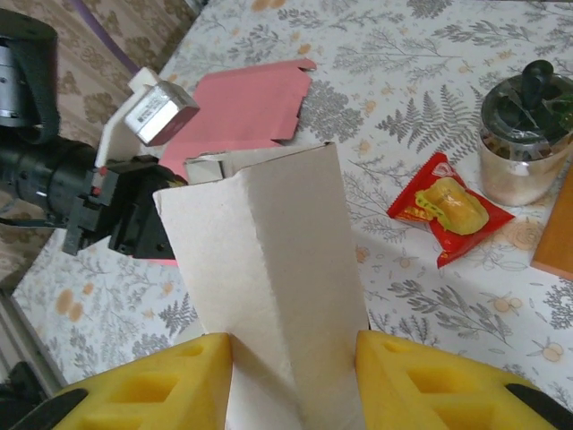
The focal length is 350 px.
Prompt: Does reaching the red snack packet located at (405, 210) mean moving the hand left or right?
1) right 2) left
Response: 1) right

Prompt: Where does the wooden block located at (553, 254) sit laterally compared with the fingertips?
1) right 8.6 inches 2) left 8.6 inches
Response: 1) right 8.6 inches

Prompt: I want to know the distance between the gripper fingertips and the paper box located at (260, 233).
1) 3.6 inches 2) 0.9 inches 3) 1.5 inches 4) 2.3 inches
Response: 3) 1.5 inches

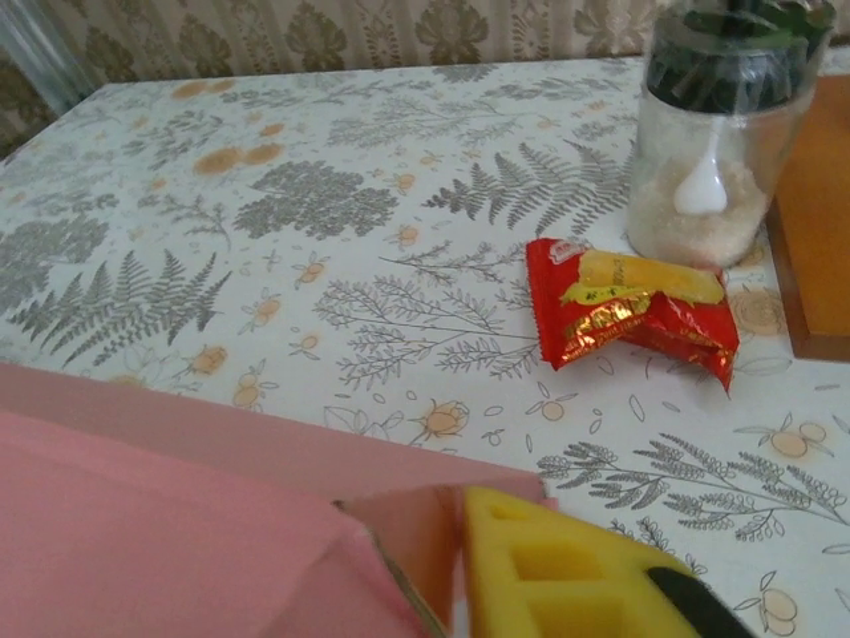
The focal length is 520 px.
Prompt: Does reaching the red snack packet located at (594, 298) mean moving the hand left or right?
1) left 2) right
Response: 2) right

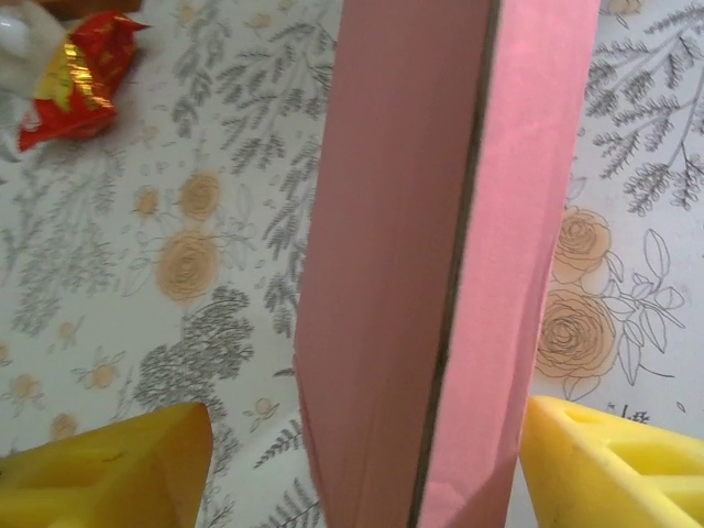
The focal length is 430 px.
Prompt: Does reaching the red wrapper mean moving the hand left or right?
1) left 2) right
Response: 1) left

